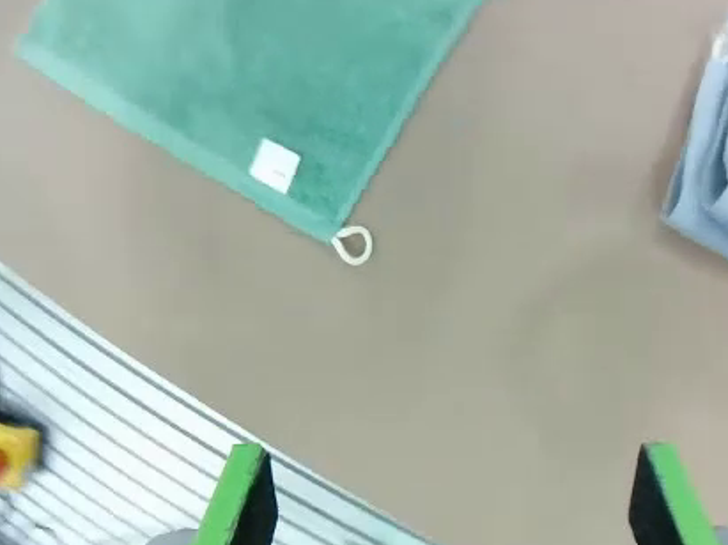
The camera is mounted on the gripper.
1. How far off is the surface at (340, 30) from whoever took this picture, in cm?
The depth is 47.4cm.
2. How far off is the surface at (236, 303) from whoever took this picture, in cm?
The depth is 50.5cm.
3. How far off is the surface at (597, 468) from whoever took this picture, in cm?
The depth is 48.8cm.
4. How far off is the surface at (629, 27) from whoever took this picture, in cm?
The depth is 45.1cm.
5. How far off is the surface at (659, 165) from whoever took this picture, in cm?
The depth is 45.9cm.
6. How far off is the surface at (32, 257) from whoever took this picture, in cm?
The depth is 52.1cm.
